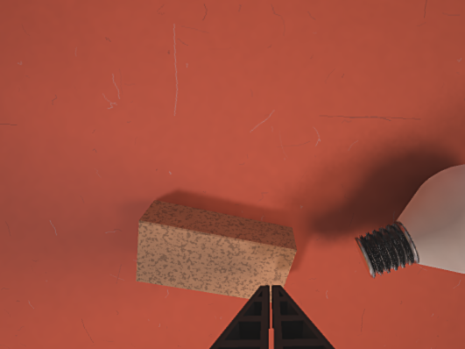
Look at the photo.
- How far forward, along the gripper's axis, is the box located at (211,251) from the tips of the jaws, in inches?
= 0.5
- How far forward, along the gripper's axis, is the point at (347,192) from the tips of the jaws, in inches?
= 1.6
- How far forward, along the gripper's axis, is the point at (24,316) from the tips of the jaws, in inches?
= 1.6
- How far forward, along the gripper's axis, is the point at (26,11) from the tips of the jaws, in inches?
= 1.2
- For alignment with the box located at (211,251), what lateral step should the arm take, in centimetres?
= left: 3.3
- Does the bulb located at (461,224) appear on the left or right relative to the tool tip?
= right
